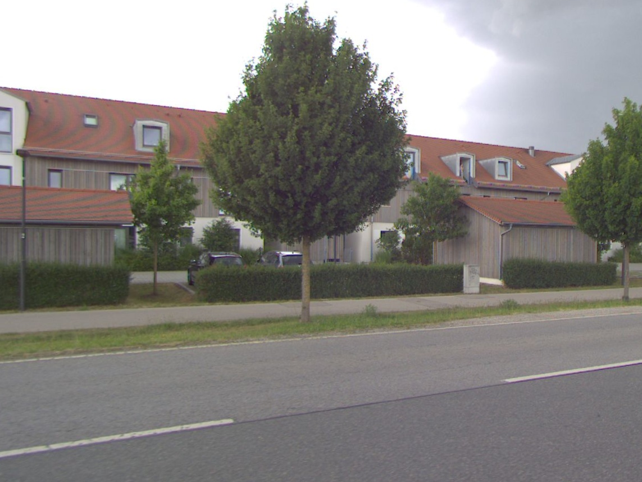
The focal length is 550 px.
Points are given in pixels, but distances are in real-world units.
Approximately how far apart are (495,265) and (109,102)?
2592 cm

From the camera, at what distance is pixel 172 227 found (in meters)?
21.8

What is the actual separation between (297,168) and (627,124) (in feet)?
40.9

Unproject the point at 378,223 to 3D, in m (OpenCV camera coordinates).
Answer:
(4.15, -1.19, 39.03)

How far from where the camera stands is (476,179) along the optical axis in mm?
41322

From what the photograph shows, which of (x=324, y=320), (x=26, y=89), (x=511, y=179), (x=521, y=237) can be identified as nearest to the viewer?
(x=324, y=320)

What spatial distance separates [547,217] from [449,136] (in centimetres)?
2349

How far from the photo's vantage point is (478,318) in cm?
1124

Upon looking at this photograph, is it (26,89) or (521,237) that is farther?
(26,89)

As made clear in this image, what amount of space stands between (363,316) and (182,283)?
11.4 meters

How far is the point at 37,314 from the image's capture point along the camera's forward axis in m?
14.9

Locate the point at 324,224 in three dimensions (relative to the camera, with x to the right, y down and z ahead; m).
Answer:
(0.12, -0.36, 12.83)

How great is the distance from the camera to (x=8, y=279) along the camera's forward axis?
16698 mm

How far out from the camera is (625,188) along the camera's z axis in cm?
1731

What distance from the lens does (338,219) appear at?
13006 mm

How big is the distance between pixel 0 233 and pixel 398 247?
78.4 ft

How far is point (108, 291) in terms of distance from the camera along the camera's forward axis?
17.7 meters

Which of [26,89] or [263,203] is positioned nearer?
[263,203]

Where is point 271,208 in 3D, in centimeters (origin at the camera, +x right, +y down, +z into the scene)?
(-110, -73, 1303)

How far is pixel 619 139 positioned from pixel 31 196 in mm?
19820

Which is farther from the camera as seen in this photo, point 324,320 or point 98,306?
point 98,306

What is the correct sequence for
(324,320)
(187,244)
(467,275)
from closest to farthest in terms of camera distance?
(324,320) → (467,275) → (187,244)

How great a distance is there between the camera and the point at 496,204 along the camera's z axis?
25972 millimetres
